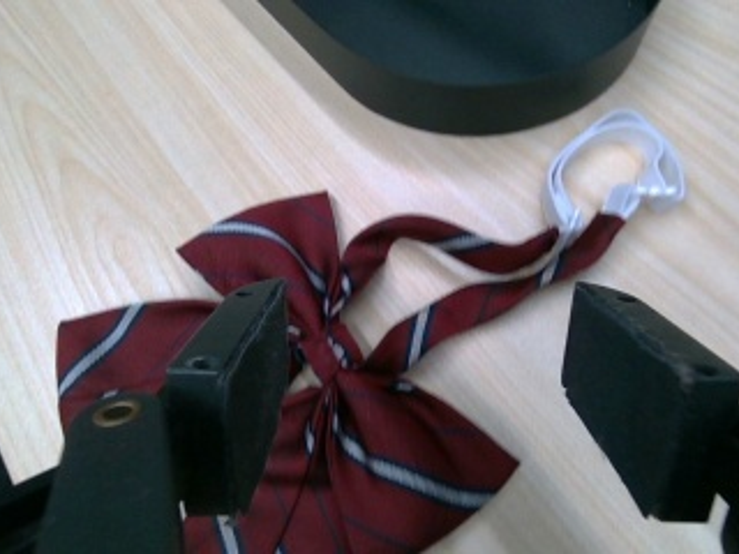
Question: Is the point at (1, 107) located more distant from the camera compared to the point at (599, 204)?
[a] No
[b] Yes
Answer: [b] Yes

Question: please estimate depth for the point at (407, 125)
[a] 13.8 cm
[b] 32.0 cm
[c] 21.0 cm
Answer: [c] 21.0 cm

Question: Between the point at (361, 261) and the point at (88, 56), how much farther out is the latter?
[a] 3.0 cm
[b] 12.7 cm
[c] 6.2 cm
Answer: [c] 6.2 cm

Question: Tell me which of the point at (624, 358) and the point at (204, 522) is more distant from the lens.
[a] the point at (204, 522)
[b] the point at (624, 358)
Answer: [a] the point at (204, 522)

